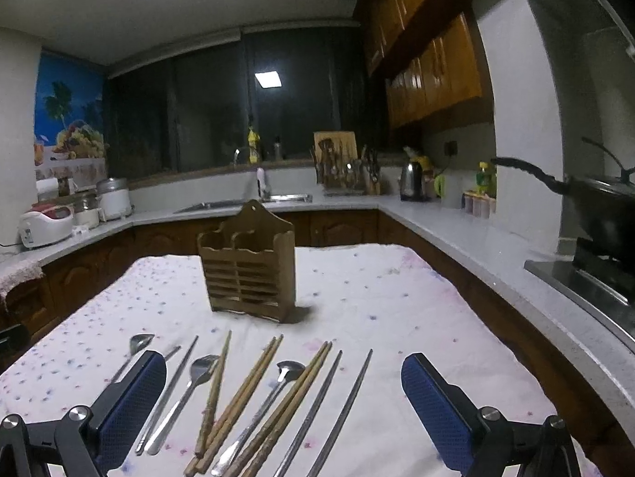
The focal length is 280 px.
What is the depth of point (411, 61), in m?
1.13
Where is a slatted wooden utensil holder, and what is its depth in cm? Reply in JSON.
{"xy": [247, 258], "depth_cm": 41.3}
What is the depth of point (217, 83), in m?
1.73
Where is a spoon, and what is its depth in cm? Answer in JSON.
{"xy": [290, 370], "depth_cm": 31.7}
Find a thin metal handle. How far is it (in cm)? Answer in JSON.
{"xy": [318, 465], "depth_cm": 19.3}
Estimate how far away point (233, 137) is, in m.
1.84
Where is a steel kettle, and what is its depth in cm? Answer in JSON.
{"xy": [409, 183], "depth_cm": 129.7}
